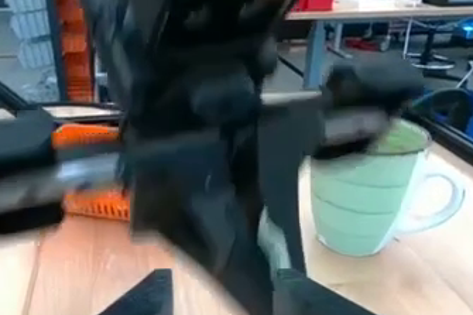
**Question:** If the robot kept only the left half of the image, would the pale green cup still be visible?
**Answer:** no

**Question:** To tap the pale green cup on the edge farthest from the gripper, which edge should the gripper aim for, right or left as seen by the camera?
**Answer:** right

